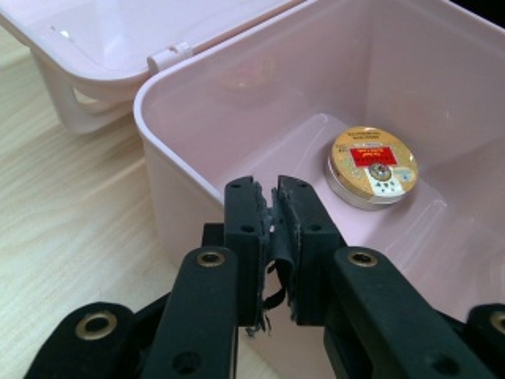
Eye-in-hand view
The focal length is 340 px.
- How far would I have to move to get from the lid at pixel (98,35) to the round gold candy tin at pixel (370,168) in a straight line?
- 21.5 centimetres.
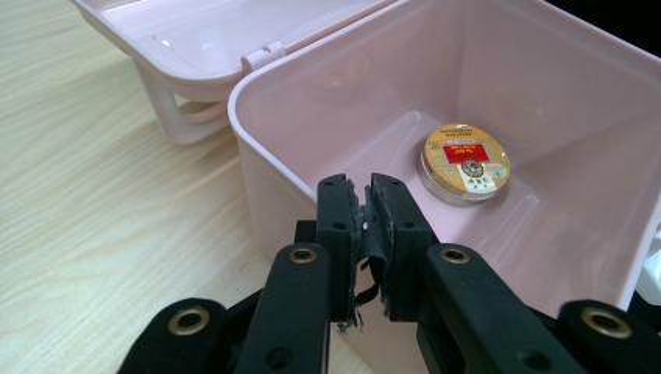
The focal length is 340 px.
- How far would I have to move to get from the white handle at pixel (186,128) to the box at pixel (501,66) in a straight line?
- 23.8 centimetres.
